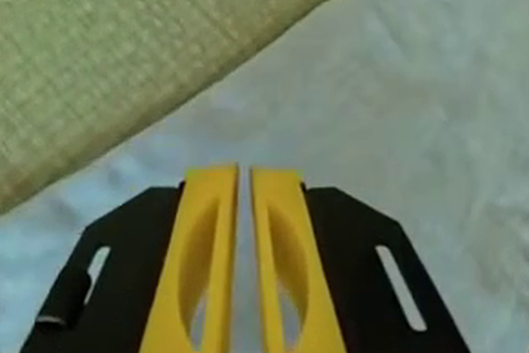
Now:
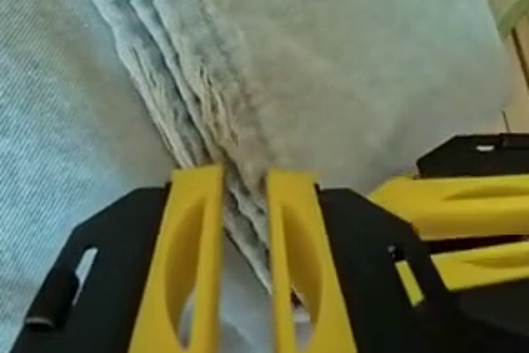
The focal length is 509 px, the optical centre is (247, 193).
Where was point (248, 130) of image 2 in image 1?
out of view
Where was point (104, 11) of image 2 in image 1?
out of view
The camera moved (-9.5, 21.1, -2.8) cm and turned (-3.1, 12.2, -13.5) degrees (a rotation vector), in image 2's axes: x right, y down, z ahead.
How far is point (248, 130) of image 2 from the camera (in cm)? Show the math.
In image 1: out of view, so can't triangulate
Depth ≈ 24.8 cm
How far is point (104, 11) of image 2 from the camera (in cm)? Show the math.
In image 1: out of view, so can't triangulate
Depth ≈ 20.9 cm
